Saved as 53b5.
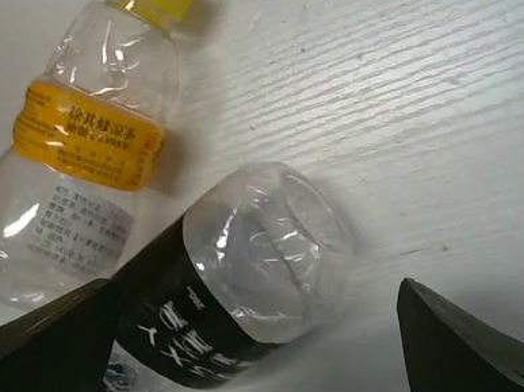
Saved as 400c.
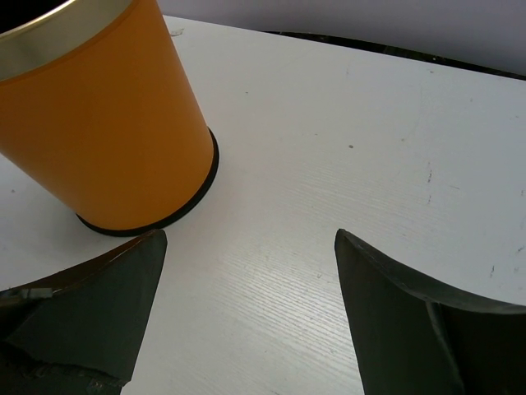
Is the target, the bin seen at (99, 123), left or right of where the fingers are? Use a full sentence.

The bin seen at (99, 123) lies to the gripper's left.

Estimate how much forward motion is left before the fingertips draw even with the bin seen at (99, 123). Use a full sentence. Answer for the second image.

Along where the gripper points, the separation between its tips and the bin seen at (99, 123) is 0.154 m.

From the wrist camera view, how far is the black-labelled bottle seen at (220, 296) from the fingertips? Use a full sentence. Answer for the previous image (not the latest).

The distance separating the black-labelled bottle seen at (220, 296) from the fingertips is 0.026 m.

